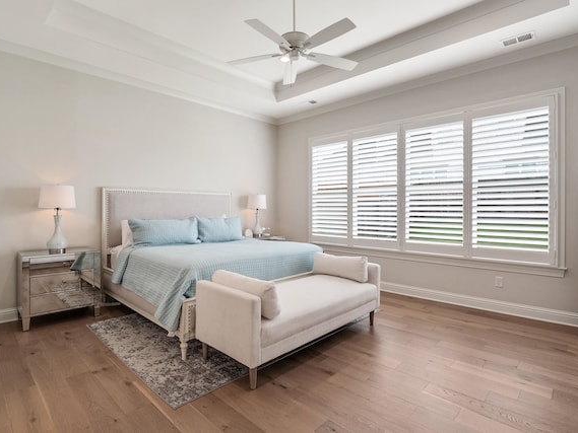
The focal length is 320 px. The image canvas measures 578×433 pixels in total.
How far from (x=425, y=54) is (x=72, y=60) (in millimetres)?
4025

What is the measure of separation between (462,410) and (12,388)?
2.90 meters

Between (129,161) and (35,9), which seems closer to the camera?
(35,9)

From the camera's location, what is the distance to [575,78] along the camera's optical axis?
130 inches

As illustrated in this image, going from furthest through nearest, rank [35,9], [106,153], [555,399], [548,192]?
[106,153]
[548,192]
[35,9]
[555,399]

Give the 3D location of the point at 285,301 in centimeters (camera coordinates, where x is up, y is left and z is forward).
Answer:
(-69, 3, 261)

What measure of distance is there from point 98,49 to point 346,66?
2.64 metres

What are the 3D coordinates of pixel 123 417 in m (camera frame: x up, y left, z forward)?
(-1.17, 0.96, 1.84)

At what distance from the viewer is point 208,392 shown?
2.10 meters

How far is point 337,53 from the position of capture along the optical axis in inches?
161

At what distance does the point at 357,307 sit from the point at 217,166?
11.0ft

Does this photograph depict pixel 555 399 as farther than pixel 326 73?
No

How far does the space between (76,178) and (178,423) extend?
324cm

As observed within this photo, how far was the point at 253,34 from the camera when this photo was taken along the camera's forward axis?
3.64m

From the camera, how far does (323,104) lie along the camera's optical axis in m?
5.33

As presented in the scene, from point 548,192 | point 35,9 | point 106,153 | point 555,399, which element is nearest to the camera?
point 555,399

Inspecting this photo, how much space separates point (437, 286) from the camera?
13.9 ft

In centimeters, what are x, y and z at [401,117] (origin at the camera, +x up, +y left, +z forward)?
(139, -157, 453)

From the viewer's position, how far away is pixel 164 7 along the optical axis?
3110 millimetres

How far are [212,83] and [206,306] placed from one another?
10.6 ft

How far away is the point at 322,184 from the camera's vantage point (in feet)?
18.2

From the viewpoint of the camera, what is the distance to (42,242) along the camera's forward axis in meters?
3.57

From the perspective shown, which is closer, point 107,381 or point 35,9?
point 107,381
